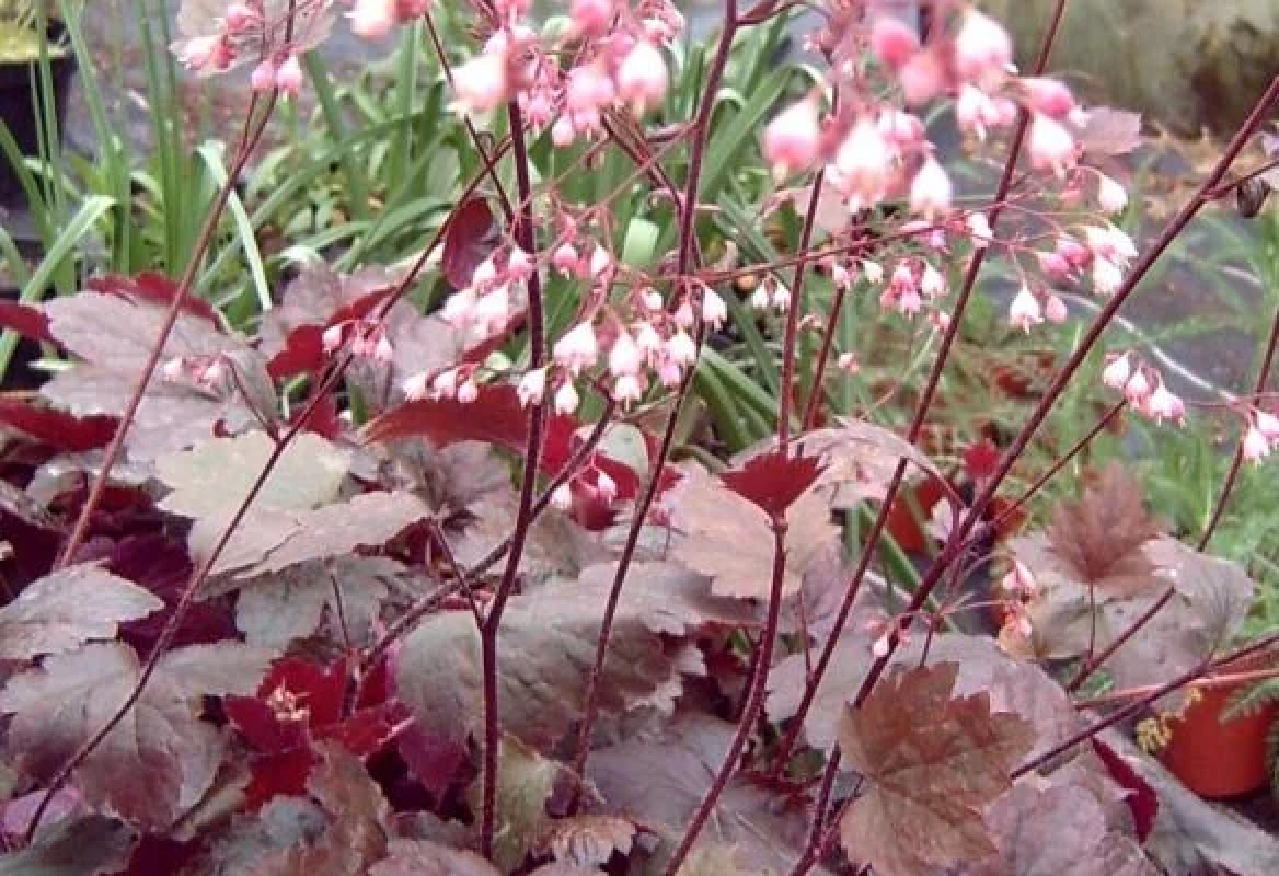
- measured depth of the burgundy leaf at (x=555, y=655) (centimeters): 87
- distance from camera to the red stem at (x=526, y=496) (centimeters): 77
- depth reading for pixel (x=690, y=728) (centimeters): 96
